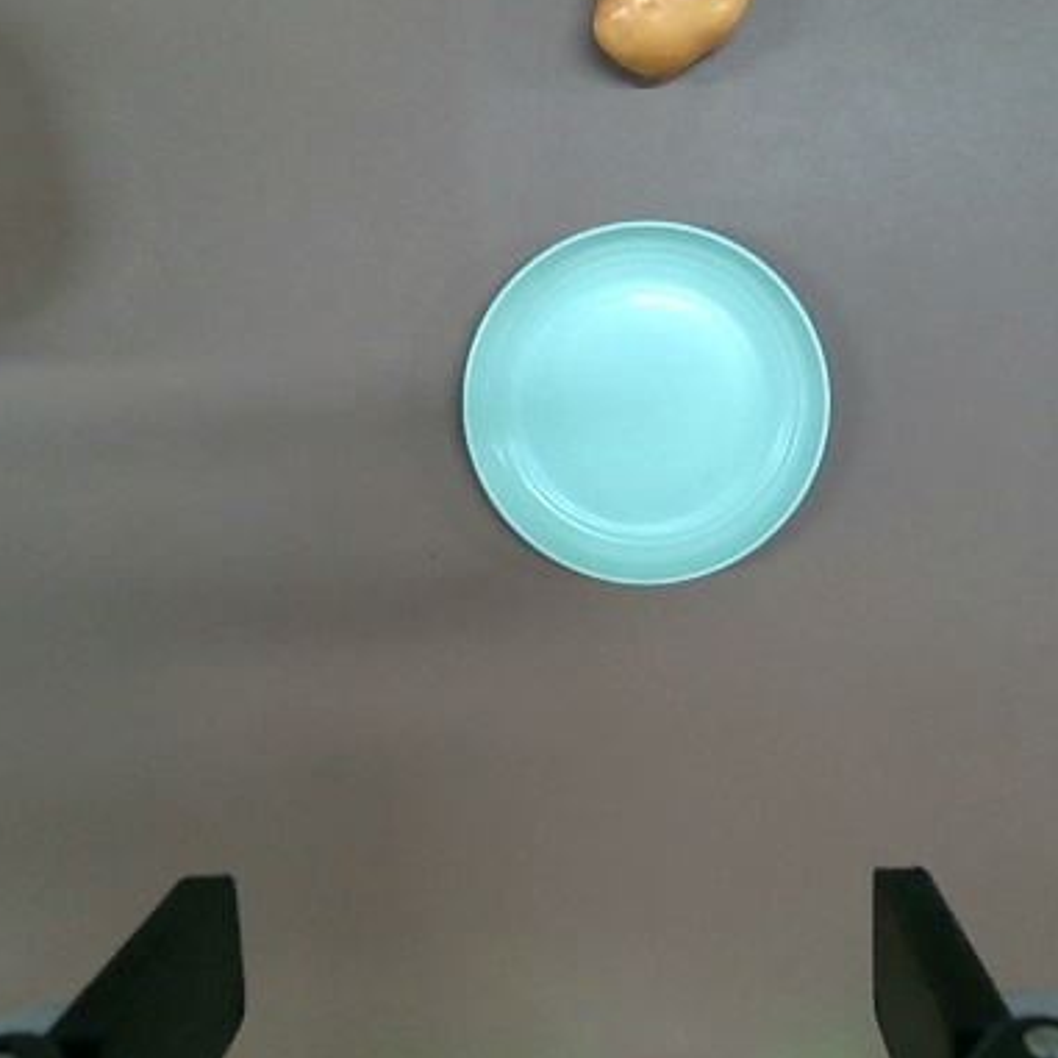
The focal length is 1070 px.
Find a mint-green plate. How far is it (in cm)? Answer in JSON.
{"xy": [642, 390], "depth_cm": 59.5}
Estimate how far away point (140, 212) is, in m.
0.58
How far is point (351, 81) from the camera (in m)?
0.57
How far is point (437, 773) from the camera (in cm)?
65.9
